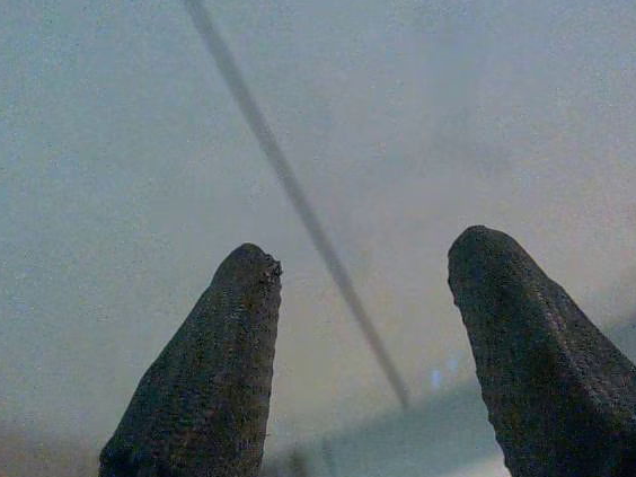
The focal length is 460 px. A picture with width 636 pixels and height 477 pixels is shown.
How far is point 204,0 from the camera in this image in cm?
18.8

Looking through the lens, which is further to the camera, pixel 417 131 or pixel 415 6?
pixel 417 131

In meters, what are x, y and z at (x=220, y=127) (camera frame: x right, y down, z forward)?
(-0.051, -0.057, 0.238)

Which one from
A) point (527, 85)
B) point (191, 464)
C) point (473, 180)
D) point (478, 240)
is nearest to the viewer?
point (191, 464)

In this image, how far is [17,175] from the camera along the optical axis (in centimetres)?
23.2

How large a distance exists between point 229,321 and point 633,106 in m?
0.319

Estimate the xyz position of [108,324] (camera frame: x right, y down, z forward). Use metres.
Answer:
(-0.158, 0.065, 0.349)

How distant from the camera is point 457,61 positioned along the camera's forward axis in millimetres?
234

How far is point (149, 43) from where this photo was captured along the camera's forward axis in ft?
0.646

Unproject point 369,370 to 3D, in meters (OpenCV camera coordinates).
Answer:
(0.062, 0.162, 0.556)

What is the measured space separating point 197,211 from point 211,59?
101 millimetres

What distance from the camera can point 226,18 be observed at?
19.5 centimetres

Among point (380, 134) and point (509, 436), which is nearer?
point (509, 436)

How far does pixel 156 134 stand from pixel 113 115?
0.071ft

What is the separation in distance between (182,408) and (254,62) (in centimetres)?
18.5

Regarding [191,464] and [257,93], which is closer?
[191,464]

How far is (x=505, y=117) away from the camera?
0.889 feet

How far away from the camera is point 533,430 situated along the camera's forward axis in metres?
0.066

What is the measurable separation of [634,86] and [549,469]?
29.3 cm

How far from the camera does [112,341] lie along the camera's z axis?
1.207 ft

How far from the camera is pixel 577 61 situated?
248mm

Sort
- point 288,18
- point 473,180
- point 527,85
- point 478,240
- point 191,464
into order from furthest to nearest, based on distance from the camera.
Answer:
point 473,180 > point 527,85 > point 288,18 > point 478,240 > point 191,464

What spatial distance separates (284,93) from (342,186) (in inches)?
3.15
